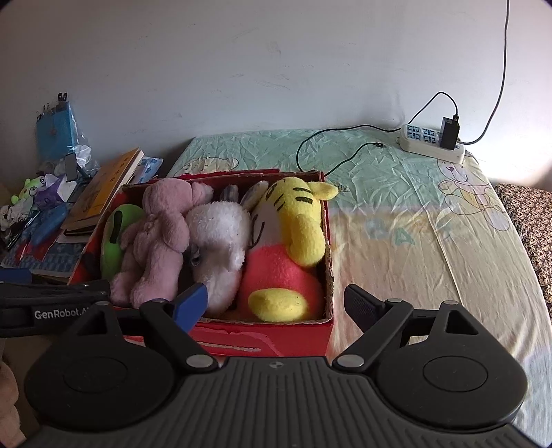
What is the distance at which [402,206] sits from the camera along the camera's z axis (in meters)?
0.418

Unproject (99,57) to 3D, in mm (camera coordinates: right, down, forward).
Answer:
(-507, -474, 483)

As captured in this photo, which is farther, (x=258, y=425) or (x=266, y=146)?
(x=266, y=146)

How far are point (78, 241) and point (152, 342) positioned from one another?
1.873 ft

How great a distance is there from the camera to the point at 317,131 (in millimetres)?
626

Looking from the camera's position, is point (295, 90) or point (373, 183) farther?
point (295, 90)

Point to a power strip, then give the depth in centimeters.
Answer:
(428, 141), 49.9 centimeters

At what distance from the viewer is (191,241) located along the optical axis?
0.769ft

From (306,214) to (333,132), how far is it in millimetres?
455

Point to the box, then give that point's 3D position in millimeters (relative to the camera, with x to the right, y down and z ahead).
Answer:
(276, 341), at (-1, 103, 209)

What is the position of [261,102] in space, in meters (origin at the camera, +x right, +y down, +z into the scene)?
(-0.040, -0.306, 0.600)

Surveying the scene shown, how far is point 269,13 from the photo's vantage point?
0.430 meters

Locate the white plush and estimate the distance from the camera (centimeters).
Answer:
(221, 231), 23.4 centimeters

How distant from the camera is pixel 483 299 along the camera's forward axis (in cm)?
27.5

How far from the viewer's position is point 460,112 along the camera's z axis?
0.527 m

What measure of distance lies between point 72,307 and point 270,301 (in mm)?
132

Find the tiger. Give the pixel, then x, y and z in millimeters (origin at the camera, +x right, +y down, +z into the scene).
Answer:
[290,234], at (11, 10, 228)

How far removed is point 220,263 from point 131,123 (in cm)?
67.0

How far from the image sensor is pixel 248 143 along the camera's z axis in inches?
24.33

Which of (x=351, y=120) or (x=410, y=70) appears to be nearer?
(x=410, y=70)

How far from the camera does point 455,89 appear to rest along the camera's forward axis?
0.484 meters
